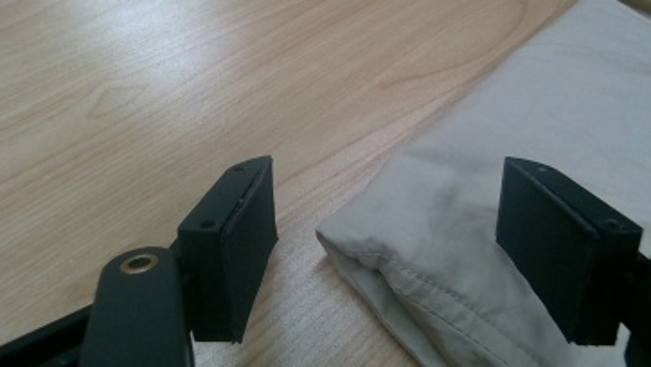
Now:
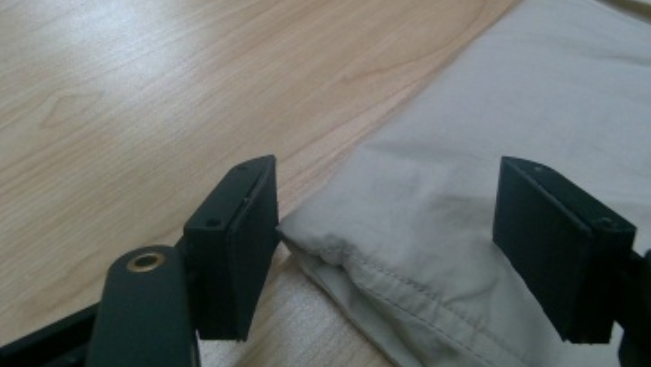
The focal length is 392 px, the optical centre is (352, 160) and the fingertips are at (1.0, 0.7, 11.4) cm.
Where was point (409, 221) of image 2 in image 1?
[448, 230]
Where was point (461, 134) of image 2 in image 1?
[500, 144]
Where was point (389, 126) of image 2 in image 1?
[426, 133]
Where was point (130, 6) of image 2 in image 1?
[174, 3]
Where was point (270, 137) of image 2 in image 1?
[307, 138]
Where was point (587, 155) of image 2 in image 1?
[630, 173]
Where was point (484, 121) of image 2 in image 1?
[524, 133]
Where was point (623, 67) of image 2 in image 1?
out of view
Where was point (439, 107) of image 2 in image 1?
[479, 116]
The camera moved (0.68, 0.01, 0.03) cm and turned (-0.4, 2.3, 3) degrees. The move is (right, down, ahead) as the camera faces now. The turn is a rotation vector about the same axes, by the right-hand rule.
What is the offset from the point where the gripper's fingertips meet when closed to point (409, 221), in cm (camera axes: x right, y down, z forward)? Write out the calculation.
Same point in image 1: (448, 230)
Lens distortion: small
With the camera's turn undone = (448, 230) rotated by (0.4, -2.3, -3) degrees = (435, 222)
Shift in x = 435 - 409 = 26 px
Pixels from centre = 435 - 352 = 83 px
Depth = (focal length · move right - pixels from centre · move ahead) / shift = (392 · 0.68 - 83 · 0.03) / 26 = (266.56 - 2.49) / 26 = 264.07 / 26 = 10.2 cm
Right of the camera = (x - centre x) · depth / focal length = (409 - 352) · 10.2 / 392 = 1.5 cm
Down from the camera = (y - centre y) · depth / focal length = (221 - 160) · 10.2 / 392 = 1.6 cm
Offset = (right, down, depth) - fingertips = (1.5, 1.6, 10.2) - (1.0, 0.7, 11.4) = (0.5, 0.9, -1.2) cm
Between the fingers? yes
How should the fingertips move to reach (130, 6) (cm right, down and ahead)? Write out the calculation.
Same point in image 1: (174, 3)
Lens distortion: small
With the camera's turn undone = (174, 3) rotated by (0.4, -2.3, -3) degrees = (146, 7)
Shift in x = 146 - 130 = 16 px
Pixels from centre = 146 - 352 = -206 px
Depth = (focal length · move right - pixels from centre · move ahead) / shift = (392 · 0.68 - (-206) · 0.03) / 16 = (266.56 - (-6.18)) / 16 = 272.74 / 16 = 17.0 cm
Right of the camera = (x - centre x) · depth / focal length = (130 - 352) · 17.0 / 392 = -9.6 cm
Down from the camera = (y - centre y) · depth / focal length = (6 - 160) · 17.0 / 392 = -6.7 cm
Offset = (right, down, depth) - fingertips = (-9.6, -6.7, 17.0) - (1.0, 0.7, 11.4) = (-10.6, -7.4, 5.6) cm
Between the fingers? no
